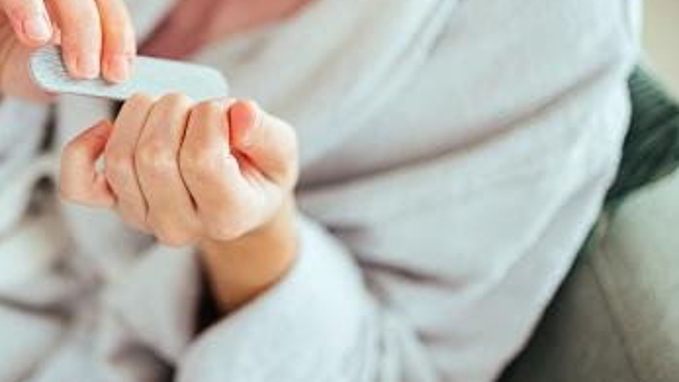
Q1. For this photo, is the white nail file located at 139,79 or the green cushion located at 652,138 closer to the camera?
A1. The white nail file

